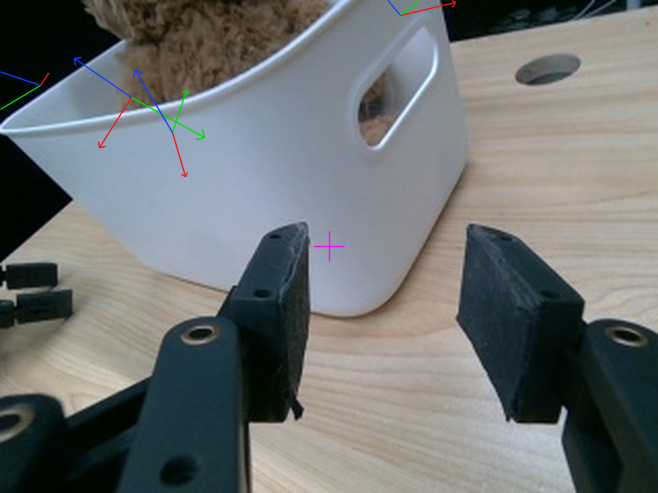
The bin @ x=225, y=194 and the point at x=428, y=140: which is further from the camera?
It's the point at x=428, y=140.
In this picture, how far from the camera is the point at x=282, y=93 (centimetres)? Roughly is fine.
About 16 centimetres from the camera.
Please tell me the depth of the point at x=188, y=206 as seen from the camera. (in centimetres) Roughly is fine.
It's about 23 centimetres away.
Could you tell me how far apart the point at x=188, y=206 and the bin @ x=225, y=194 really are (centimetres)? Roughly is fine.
Somewhere around 4 centimetres.
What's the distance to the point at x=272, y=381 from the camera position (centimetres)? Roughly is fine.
About 8 centimetres.
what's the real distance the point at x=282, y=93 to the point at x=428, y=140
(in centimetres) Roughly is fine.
Best guess: 11 centimetres.
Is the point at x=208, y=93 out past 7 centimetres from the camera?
yes
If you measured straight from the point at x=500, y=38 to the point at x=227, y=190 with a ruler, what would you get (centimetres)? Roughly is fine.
Roughly 37 centimetres.
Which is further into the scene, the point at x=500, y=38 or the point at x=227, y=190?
Looks like the point at x=500, y=38.
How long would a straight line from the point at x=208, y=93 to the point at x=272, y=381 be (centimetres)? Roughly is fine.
About 11 centimetres, straight-line.
